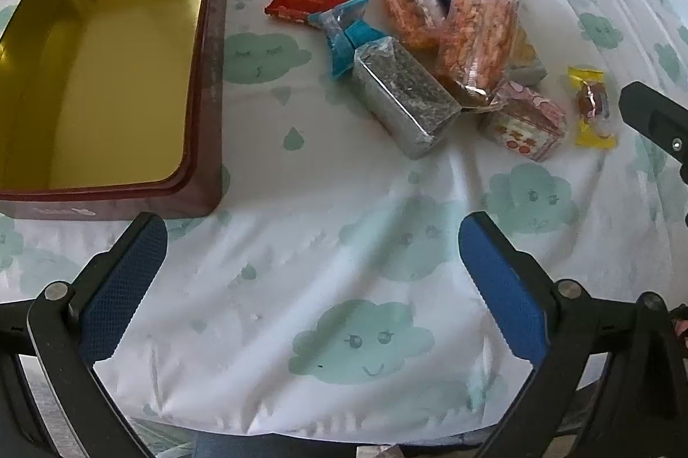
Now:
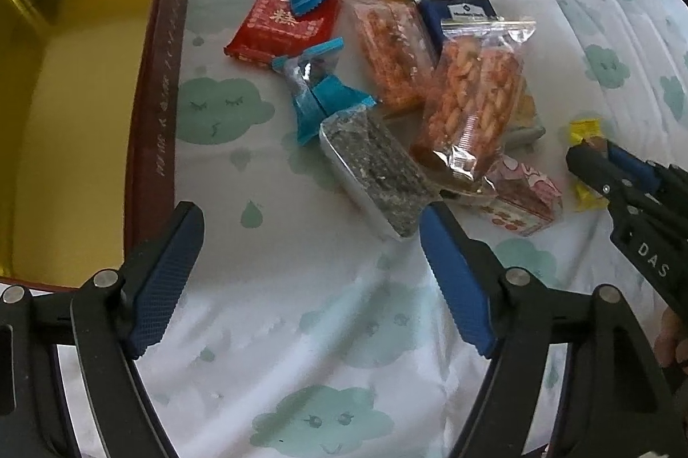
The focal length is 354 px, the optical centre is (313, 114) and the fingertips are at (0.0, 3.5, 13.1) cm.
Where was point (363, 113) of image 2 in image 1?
[390, 42]
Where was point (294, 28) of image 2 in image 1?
out of view
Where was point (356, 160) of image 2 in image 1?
[386, 76]
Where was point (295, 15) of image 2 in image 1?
out of view
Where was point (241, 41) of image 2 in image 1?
[280, 3]
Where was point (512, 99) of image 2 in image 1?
[512, 32]
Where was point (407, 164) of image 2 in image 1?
[429, 80]
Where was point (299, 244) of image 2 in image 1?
[337, 162]
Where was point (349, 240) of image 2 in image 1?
[382, 158]
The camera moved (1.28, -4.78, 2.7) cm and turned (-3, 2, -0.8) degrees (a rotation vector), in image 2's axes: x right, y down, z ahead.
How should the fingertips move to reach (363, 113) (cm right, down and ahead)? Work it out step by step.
Match in image 1: (390, 42)
Lens distortion: small
Corrected for the turn = (390, 42) rotated by (3, -2, 0.8) degrees = (379, 24)
Shift in y = 24 - 113 = -89 px
Pixels from centre = 24 - 114 = -90 px
Depth = (focal length * move down - pixels from centre * move ahead) / shift = (354 * (-4.78) - (-90) * 2.7) / (-89) = (-1692.12 - (-243)) / (-89) = -1449.12 / (-89) = 16.3 cm
Right of the camera = (x - centre x) * depth / focal length = (363 - 313) * 16.3 / 354 = 2.3 cm
Down from the camera = (y - centre y) * depth / focal length = (113 - 114) * 16.3 / 354 = 0.0 cm
Offset = (right, down, depth) - fingertips = (2.3, 0.0, 16.3) - (0.0, 3.5, 13.1) = (2.3, -3.5, 3.2) cm
Is that point where the fingertips would close? no
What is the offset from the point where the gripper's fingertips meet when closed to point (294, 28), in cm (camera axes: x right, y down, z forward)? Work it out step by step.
Match in image 1: out of view, so can't triangulate
Depth by eye ~ 21.0 cm
Right of the camera = (x - centre x) * depth / focal length = (294 - 313) * 21.0 / 354 = -1.1 cm
Down from the camera = (y - centre y) * depth / focal length = (28 - 114) * 21.0 / 354 = -5.1 cm
Offset = (right, down, depth) - fingertips = (-1.1, -5.1, 21.0) - (0.0, 3.5, 13.1) = (-1.1, -8.6, 7.9) cm
Is that point where the fingertips would close? no
